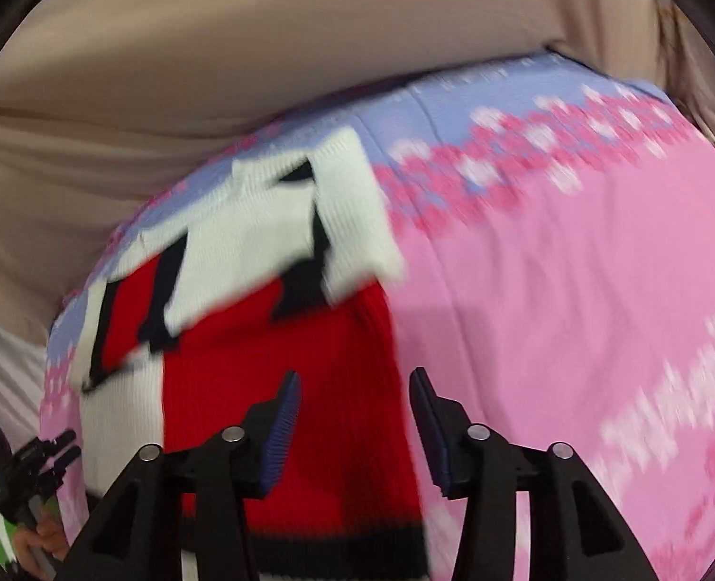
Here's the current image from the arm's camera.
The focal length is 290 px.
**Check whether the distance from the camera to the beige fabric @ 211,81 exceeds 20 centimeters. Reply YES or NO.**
YES

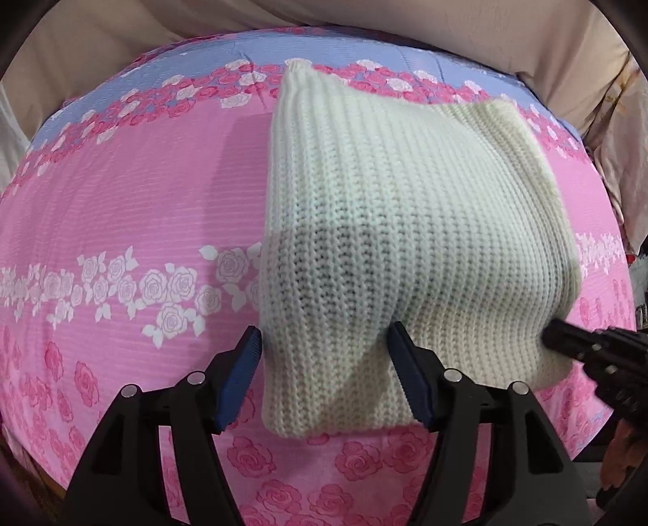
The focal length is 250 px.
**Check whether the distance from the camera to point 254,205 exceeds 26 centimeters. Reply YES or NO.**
NO

